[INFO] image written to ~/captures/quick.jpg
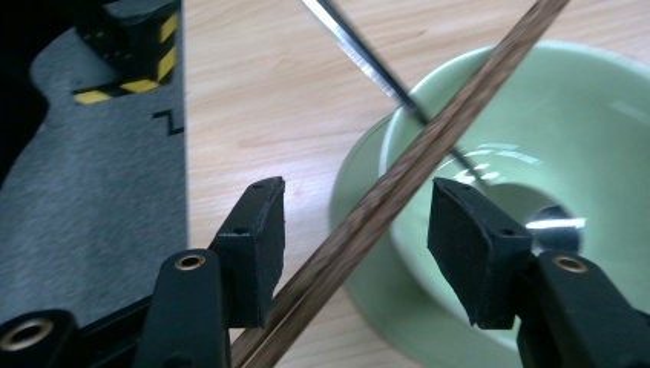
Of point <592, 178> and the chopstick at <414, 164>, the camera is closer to the chopstick at <414, 164>.
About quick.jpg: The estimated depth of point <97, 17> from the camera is 1.03 m.
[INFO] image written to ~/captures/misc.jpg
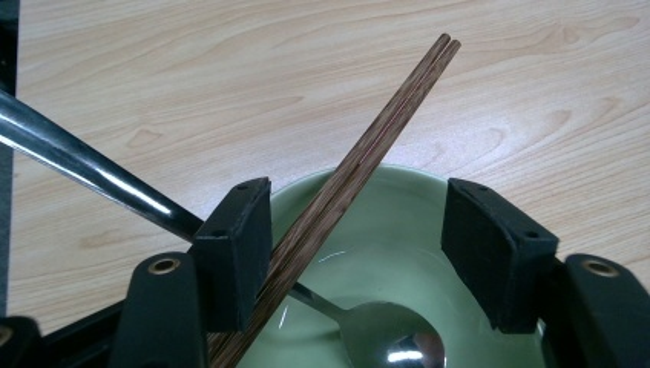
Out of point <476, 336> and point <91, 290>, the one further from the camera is point <91, 290>.
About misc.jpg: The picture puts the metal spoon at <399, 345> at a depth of 0.13 m.
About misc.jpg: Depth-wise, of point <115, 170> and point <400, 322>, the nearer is point <115, 170>.
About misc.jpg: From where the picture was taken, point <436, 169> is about 0.20 m away.
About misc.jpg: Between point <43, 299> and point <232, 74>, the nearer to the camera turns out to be point <43, 299>.
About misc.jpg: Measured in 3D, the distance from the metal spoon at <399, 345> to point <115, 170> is 0.12 m.
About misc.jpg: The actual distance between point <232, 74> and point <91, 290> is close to 0.15 m.
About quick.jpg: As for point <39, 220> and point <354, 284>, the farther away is point <39, 220>.
